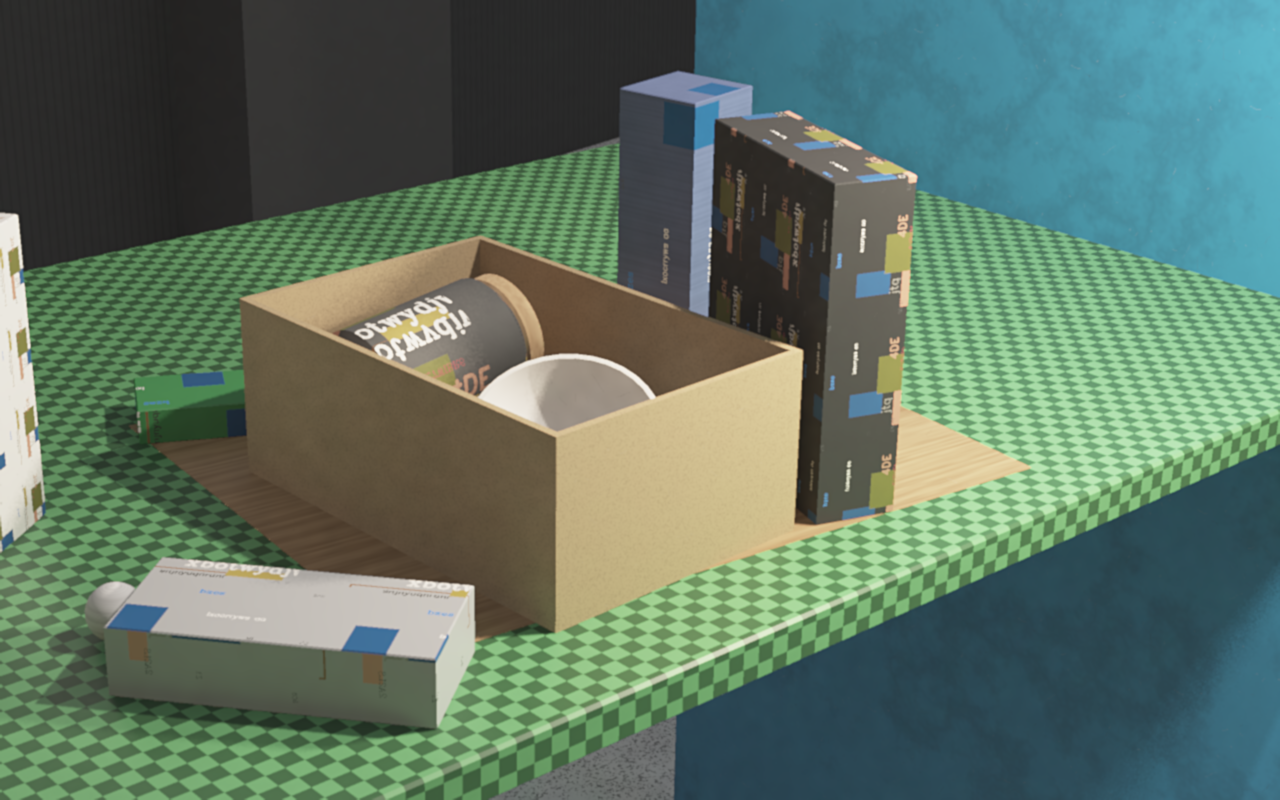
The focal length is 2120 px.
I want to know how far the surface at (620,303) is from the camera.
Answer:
1.38 m
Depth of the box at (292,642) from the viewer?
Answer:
1.10 m
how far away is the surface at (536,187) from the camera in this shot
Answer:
2.01 m
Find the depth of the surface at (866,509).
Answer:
1.34 m
